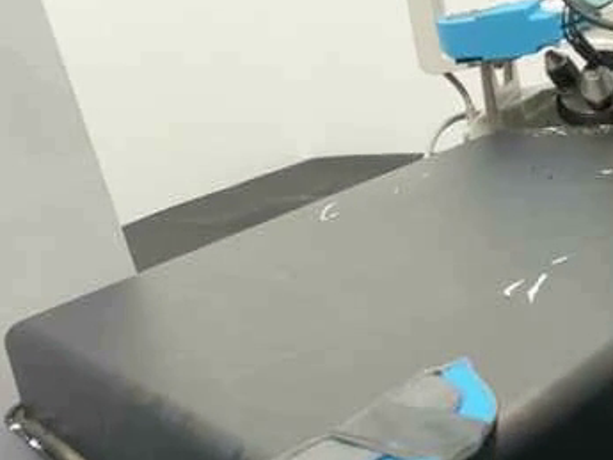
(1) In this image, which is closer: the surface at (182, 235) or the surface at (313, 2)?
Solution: surface at (182, 235)
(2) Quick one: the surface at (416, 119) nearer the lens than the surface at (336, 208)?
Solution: Nope.
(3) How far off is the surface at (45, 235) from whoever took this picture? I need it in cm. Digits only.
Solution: 41.7
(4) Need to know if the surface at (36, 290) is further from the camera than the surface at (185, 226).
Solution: Nope.
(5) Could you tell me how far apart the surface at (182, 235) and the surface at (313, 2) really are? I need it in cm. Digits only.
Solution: 46.7
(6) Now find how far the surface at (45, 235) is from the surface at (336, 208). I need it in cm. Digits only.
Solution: 15.3
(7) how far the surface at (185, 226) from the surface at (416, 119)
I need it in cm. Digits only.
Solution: 39.5
